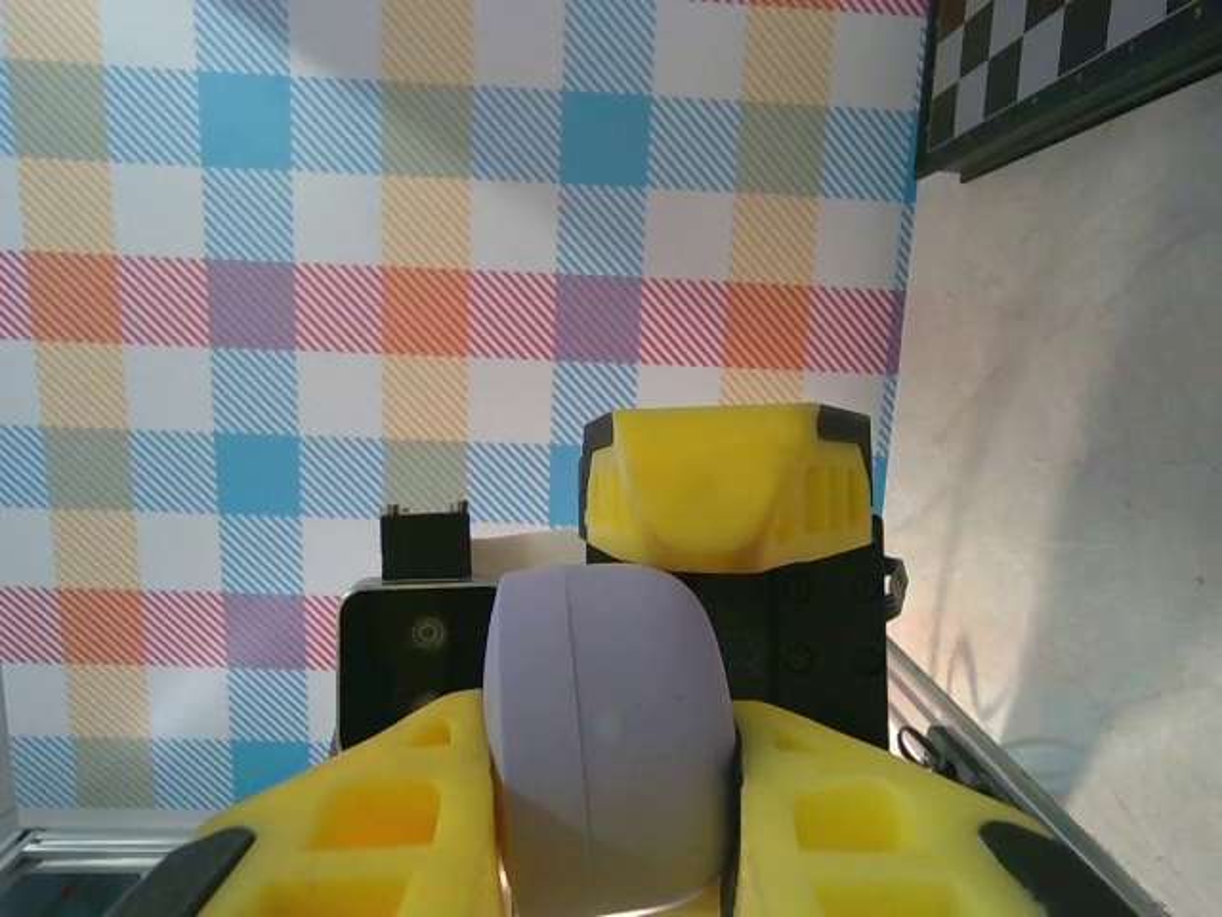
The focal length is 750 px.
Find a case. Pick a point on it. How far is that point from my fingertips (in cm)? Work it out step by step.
Where the fingertips would meet: pixel (614, 744), depth ≈ 9.3 cm
Case: pixel (608, 705), depth ≈ 7.9 cm
Forward = object depth - fingertip depth = 7.9 - 9.3 = -1.4 cm
Right of the fingertips ≈ -0.1 cm
Down from the fingertips ≈ -0.9 cm
Total distance = √(forward² + right² + down²) = √((-1.4)² + (-0.1)² + (-0.9)²) = 1.7 cm
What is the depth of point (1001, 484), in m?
0.550
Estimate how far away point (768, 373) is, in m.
0.785
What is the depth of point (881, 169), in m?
0.755
